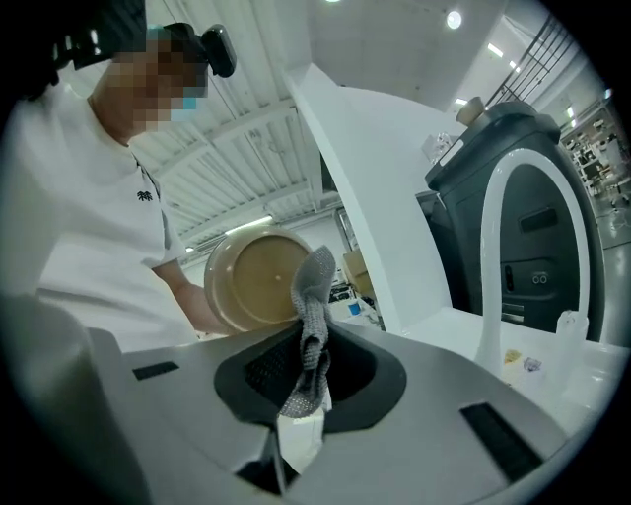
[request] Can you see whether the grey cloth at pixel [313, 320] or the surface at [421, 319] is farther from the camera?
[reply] That would be the surface at [421, 319].
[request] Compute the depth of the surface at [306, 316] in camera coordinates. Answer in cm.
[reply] 9.7 centimetres, roughly.
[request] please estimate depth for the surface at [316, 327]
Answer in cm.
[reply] The depth is 8.9 centimetres.
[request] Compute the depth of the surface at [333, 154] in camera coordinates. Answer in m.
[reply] That's 0.591 metres.
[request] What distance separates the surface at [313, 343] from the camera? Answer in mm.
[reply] About 84 millimetres from the camera.
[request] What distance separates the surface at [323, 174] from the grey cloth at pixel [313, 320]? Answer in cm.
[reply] I get 277.1 centimetres.
